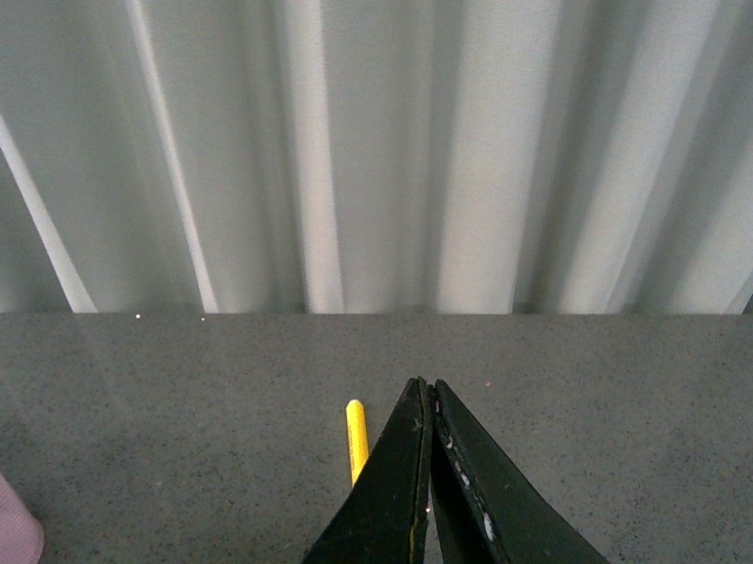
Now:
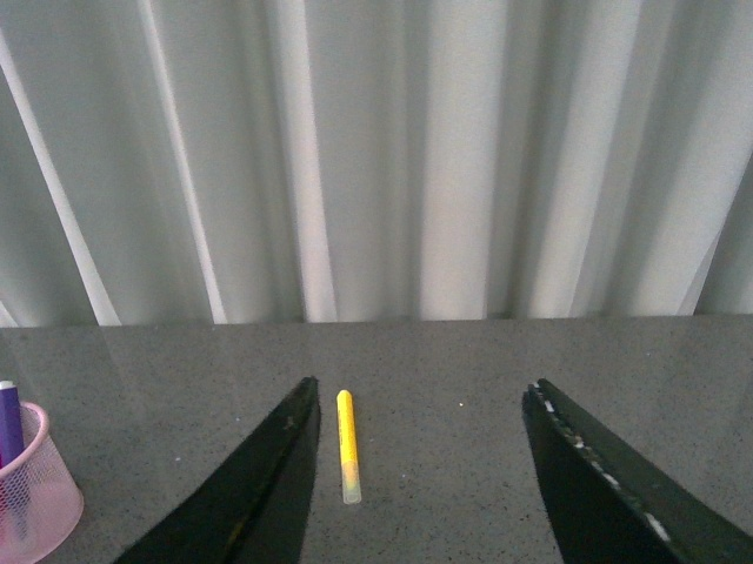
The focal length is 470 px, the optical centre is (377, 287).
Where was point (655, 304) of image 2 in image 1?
[701, 302]
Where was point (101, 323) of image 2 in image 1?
[75, 310]
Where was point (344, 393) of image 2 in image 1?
[354, 403]
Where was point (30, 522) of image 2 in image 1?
out of view
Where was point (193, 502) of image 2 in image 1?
on the gripper
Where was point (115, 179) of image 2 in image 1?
[86, 144]
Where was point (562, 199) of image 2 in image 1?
[611, 180]
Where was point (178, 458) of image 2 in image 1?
[159, 483]
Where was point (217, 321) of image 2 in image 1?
[207, 309]
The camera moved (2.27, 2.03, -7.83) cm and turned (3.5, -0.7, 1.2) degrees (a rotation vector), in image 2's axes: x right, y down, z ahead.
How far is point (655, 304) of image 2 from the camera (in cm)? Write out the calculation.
In image 1: (701, 302)
Lens distortion: small
Without the rotation = (701, 302) rotated by (-3.5, 0.7, -1.2) degrees = (711, 324)
Shift in x = 711 - 655 = 56 px
Pixels from centre = 711 - 377 = 334 px
Depth = (focal length * move right - pixels from centre * move ahead) / shift = (470 * 2.27 - 334 * (-7.83)) / 56 = (1066.9 - (-2615.22)) / 56 = 3682.12 / 56 = 65.8 cm
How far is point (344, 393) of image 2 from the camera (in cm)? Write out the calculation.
In image 1: (354, 403)
Lens distortion: small
Without the rotation = (354, 403) rotated by (-3.5, 0.7, -1.2) degrees = (362, 434)
Shift in y = 434 - 393 = 41 px
Pixels from centre = 434 - 287 = 147 px
Depth = (focal length * move down - pixels from centre * move ahead) / shift = (470 * 2.03 - 147 * (-7.83)) / 41 = (954.1 - (-1151.01)) / 41 = 2105.11 / 41 = 51.3 cm
